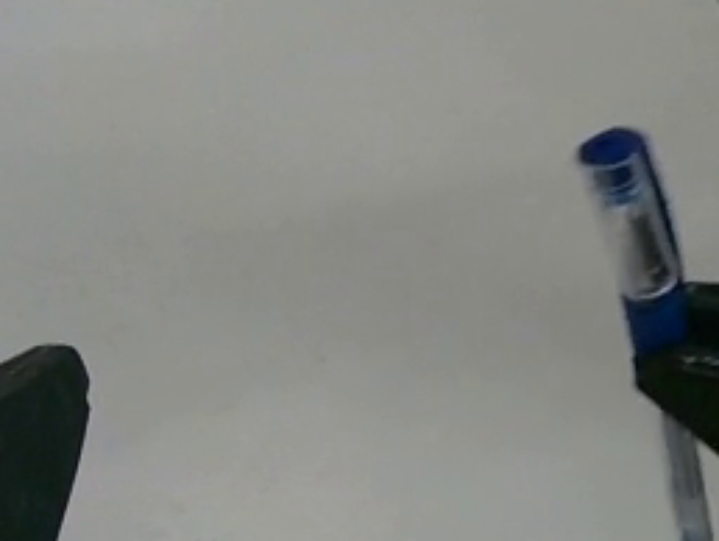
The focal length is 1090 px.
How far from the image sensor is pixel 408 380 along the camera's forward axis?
505mm

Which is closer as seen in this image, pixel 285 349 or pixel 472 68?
pixel 285 349

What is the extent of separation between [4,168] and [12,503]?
0.363 meters

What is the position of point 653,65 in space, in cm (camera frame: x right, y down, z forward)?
(18.7, -13.0, 67.6)

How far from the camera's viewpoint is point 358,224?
0.531 metres

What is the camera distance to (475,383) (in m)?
0.520

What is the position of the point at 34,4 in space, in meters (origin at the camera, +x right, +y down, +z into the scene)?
(-0.148, -0.122, 0.510)

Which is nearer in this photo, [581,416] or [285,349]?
[285,349]

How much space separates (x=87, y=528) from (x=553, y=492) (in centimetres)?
21.3

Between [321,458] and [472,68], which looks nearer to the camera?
[321,458]

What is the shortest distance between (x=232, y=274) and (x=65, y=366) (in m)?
0.343

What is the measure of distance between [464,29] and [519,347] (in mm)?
194

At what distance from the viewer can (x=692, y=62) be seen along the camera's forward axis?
694 millimetres

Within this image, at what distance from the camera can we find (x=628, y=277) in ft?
0.597

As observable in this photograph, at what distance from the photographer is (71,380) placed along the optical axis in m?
0.152

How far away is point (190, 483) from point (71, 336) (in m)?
0.077

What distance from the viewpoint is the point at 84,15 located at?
1.701 feet

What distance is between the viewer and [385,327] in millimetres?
513

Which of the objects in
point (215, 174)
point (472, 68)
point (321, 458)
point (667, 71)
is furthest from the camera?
point (667, 71)

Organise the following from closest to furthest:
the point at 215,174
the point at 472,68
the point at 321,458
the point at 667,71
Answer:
1. the point at 321,458
2. the point at 215,174
3. the point at 472,68
4. the point at 667,71

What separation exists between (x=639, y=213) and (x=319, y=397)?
324 millimetres

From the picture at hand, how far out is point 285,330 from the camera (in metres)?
0.491

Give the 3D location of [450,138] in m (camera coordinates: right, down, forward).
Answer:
(0.049, -0.071, 0.579)
